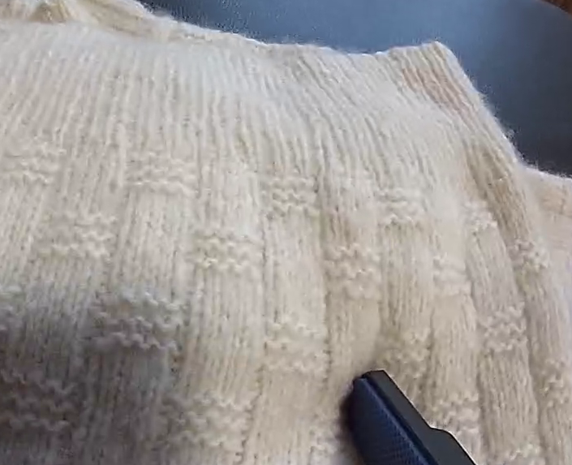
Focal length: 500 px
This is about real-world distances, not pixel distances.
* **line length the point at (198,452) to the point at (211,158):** 7 cm
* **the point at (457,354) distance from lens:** 13 cm
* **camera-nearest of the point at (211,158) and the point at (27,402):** the point at (27,402)
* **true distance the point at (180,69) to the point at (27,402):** 11 cm
